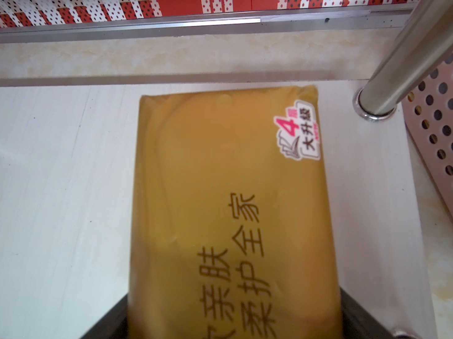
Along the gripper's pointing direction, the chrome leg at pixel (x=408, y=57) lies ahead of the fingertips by 2.8 inches.
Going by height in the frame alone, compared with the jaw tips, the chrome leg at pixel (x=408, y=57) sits higher.
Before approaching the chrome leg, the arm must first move 3.8 inches right and 3.7 inches up.
